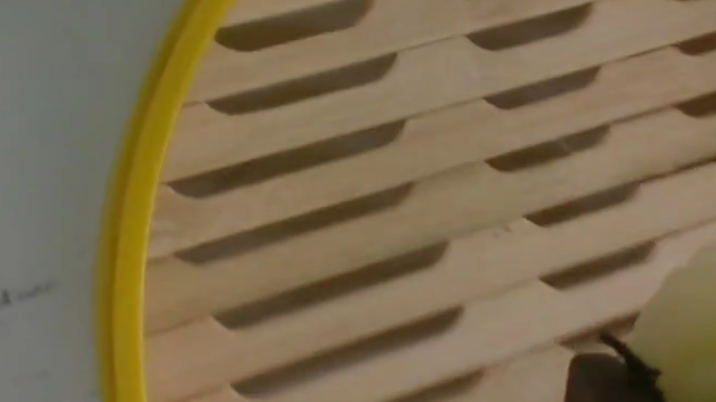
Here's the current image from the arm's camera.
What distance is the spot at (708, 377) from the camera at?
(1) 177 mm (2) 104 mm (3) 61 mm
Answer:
2
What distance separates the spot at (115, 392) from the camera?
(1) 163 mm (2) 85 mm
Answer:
1
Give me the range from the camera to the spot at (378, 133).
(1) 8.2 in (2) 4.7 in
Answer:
1
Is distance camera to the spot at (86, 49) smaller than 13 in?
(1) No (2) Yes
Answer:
2
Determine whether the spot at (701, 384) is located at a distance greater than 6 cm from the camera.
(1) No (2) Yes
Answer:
2
